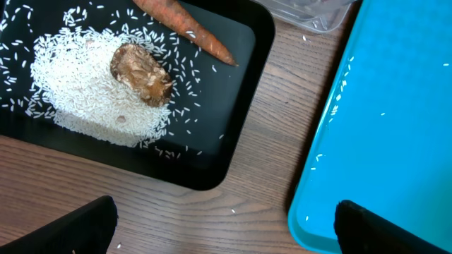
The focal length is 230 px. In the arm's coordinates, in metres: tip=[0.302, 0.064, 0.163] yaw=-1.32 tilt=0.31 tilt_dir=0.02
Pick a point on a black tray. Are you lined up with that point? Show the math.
Black tray: at (237, 20)
Going straight down, the gripper lands at: (214, 134)
Gap right in the image ≈ 0.023 m
Gap up in the image ≈ 0.123 m
Image right, in the arm's axes = (cos(yaw), sin(yaw)) = (cos(-1.32), sin(-1.32)) = (0.248, -0.969)
Image up, in the arm's axes = (-sin(yaw), cos(yaw)) = (0.969, 0.248)
Move = gap right × image right + gap up × image up = 0.023 × (0.248, -0.969) + 0.123 × (0.969, 0.248) = (0.125, 0.008) m
Target = tip + move = (0.302, 0.064) + (0.125, 0.008) = (0.427, 0.072) m
Distance to move = √(0.125² + 0.008²) = 0.125 m
Lined up (within 0.02 m)? 0.125 ≥ 0.02, so no
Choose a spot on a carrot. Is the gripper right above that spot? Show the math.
Carrot: at (167, 10)
Going straight down, the gripper lands at: (214, 134)
Gap right in the image ≈ -0.046 m
Gap up in the image ≈ 0.123 m
Image right, in the arm's axes = (cos(yaw), sin(yaw)) = (cos(-1.32), sin(-1.32)) = (0.248, -0.969)
Image up, in the arm's axes = (-sin(yaw), cos(yaw)) = (0.969, 0.248)
Move = gap right × image right + gap up × image up = -0.046 × (0.248, -0.969) + 0.123 × (0.969, 0.248) = (0.108, 0.075) m
Target = tip + move = (0.302, 0.064) + (0.108, 0.075) = (0.410, 0.139) m
Distance to move = √(0.108² + 0.075²) = 0.131 m
Lined up (within 0.02 m)? 0.131 ≥ 0.02, so no
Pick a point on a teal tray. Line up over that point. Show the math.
Teal tray: at (378, 164)
Going straight down, the gripper lands at: (214, 134)
Gap right in the image ≈ 0.204 m
Gap up in the image ≈ -0.038 m
Image right, in the arm's axes = (cos(yaw), sin(yaw)) = (cos(-1.32), sin(-1.32)) = (0.248, -0.969)
Image up, in the arm's axes = (-sin(yaw), cos(yaw)) = (0.969, 0.248)
Move = gap right × image right + gap up × image up = 0.204 × (0.248, -0.969) + (-0.038) × (0.969, 0.248) = (0.014, -0.207) m
Target = tip + move = (0.302, 0.064) + (0.014, -0.207) = (0.316, -0.143) m
Distance to move = √(0.014² + (-0.207)²) = 0.207 m
Lined up before moving (within 0.02 m)? 0.207 ≥ 0.02, so no
